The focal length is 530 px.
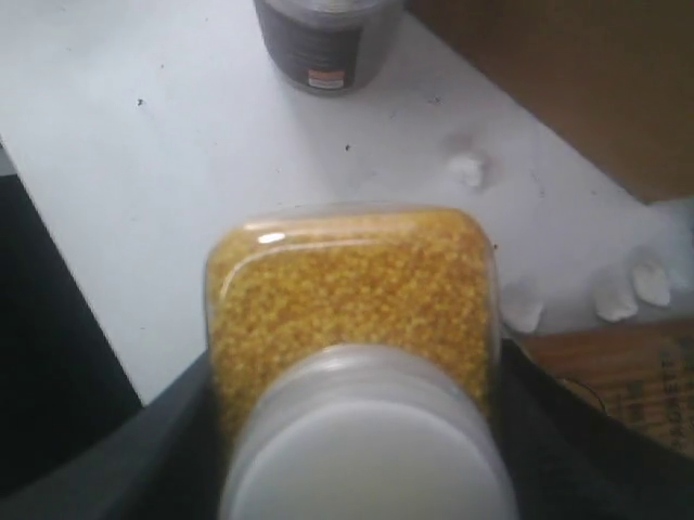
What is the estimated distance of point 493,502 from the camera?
0.060 m

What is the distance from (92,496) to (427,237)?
0.062m

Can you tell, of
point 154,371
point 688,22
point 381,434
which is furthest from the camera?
point 154,371

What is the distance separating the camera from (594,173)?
319 millimetres

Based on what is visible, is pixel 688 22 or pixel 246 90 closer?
pixel 688 22

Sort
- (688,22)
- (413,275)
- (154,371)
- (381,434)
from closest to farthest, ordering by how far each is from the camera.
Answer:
1. (381,434)
2. (413,275)
3. (688,22)
4. (154,371)

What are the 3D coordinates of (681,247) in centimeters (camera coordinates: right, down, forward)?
(19.9, 0.6, 32.0)

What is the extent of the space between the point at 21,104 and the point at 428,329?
30.5 centimetres

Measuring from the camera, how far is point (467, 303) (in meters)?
0.094

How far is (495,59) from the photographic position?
29.5 centimetres

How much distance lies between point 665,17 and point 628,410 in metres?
0.196

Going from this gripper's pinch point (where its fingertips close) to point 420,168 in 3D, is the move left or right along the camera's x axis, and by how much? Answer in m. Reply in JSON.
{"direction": "right", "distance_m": 0.043}

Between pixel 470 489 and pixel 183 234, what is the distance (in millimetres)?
268

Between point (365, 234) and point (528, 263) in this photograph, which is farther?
point (528, 263)

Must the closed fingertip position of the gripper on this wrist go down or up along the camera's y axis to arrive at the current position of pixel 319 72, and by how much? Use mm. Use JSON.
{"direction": "up", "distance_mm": 113}

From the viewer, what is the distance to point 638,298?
316 millimetres

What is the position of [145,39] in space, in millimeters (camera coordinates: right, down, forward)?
(-115, -114, 311)

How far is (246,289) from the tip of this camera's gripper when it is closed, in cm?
4.1

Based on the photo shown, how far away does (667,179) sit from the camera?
0.274m

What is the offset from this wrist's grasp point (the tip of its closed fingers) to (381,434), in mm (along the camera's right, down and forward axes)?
(3, -9, -52)

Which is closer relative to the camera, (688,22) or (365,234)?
(365,234)

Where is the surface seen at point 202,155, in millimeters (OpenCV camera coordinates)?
(-83, -47, 310)

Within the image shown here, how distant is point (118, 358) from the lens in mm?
302

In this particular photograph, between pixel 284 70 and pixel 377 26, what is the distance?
0.252ft

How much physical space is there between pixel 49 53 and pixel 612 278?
1.152ft

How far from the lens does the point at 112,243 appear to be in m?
0.305

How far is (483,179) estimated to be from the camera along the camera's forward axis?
12.49 inches
